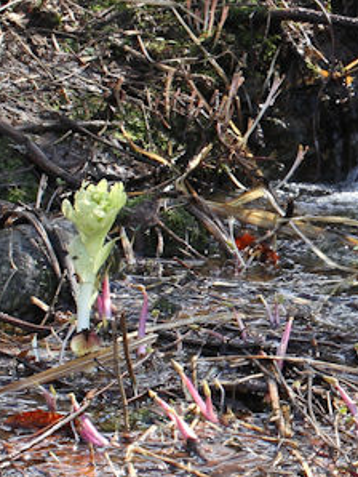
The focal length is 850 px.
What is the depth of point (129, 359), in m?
2.32
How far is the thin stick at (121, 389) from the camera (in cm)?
232.2
